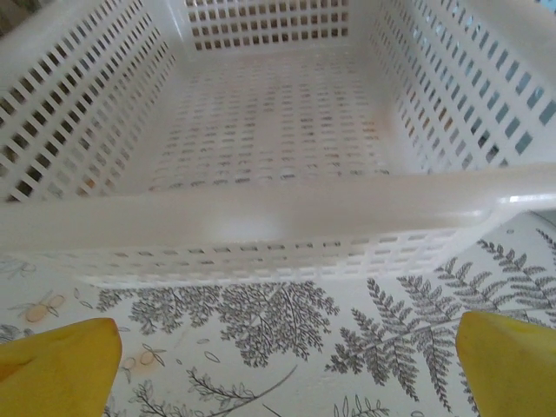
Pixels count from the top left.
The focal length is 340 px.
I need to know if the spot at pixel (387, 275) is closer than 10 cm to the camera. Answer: No.
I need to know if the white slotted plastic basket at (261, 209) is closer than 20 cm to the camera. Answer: Yes.
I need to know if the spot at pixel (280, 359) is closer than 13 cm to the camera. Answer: No.
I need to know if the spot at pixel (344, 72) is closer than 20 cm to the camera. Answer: No.
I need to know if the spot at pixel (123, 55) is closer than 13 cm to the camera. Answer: No.
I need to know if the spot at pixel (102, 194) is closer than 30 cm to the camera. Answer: Yes.
